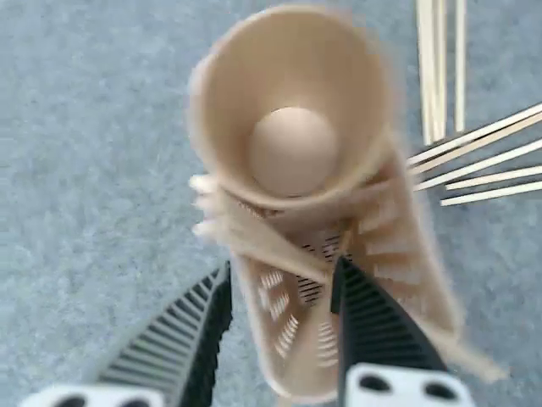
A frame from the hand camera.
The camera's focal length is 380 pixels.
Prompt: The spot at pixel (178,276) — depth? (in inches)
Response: 11.6 inches.

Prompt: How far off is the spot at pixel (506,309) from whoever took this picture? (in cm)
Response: 27.8 centimetres.

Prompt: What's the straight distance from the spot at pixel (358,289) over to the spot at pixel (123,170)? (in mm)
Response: 242 millimetres.

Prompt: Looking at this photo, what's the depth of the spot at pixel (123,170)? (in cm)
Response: 30.3 centimetres.

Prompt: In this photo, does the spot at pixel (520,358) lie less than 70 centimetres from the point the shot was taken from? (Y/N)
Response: Y.

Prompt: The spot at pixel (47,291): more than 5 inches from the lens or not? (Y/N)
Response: Y.

